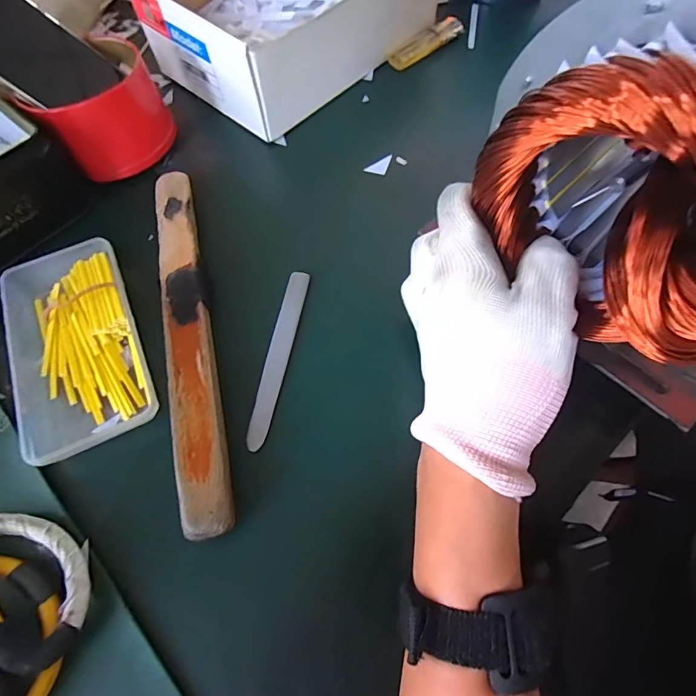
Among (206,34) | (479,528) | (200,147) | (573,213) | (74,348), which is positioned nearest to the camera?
(479,528)

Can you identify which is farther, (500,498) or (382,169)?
(382,169)

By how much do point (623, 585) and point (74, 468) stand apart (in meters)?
0.46

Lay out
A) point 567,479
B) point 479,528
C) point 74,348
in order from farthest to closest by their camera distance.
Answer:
point 74,348, point 567,479, point 479,528

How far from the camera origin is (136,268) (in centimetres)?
39.0

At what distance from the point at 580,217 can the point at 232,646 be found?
0.29 m

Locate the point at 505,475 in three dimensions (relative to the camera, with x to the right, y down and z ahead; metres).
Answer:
(0.065, 0.052, 0.175)

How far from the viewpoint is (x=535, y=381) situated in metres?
0.18

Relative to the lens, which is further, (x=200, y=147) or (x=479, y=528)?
(x=200, y=147)

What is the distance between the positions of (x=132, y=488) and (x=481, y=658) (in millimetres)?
216

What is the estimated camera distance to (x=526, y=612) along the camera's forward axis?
0.17 metres

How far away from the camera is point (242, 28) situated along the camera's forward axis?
0.39 m

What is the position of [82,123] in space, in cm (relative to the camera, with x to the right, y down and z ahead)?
(-20.6, -17.4, 33.0)

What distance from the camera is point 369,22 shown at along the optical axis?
1.245 ft

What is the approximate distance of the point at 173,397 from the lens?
0.26 m

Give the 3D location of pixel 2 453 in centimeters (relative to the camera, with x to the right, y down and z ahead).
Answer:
(-21.6, 6.6, 26.6)

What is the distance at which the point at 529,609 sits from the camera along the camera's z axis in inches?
6.95

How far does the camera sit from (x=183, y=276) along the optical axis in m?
0.30

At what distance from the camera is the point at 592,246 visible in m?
0.22

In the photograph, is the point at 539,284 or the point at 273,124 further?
the point at 273,124

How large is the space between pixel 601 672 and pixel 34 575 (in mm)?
384

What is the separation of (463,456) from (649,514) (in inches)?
15.56

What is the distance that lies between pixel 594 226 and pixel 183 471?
25.7 cm
